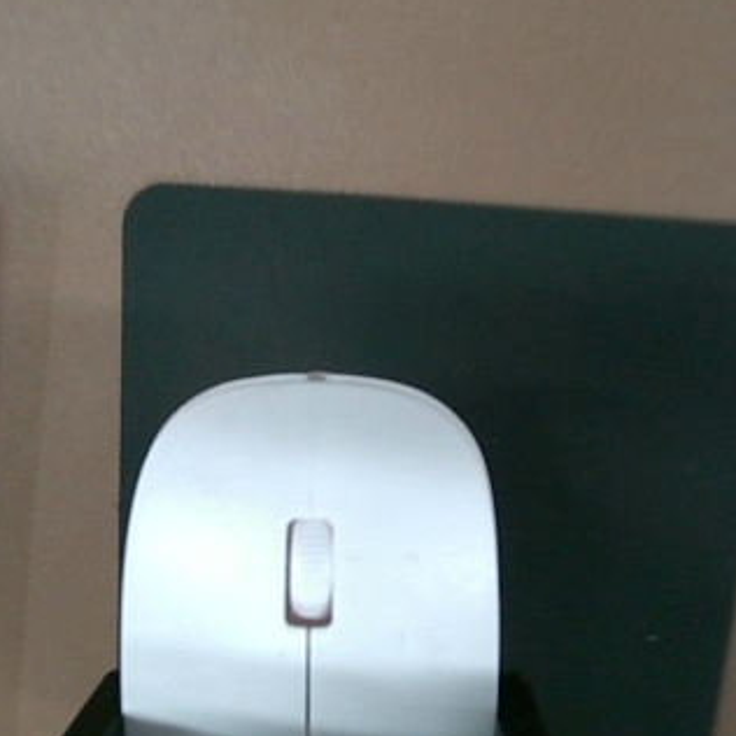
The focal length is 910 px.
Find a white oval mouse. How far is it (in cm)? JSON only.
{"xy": [308, 583], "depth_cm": 12.9}
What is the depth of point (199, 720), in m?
0.13
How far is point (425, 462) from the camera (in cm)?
13.0
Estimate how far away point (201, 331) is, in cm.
22.8
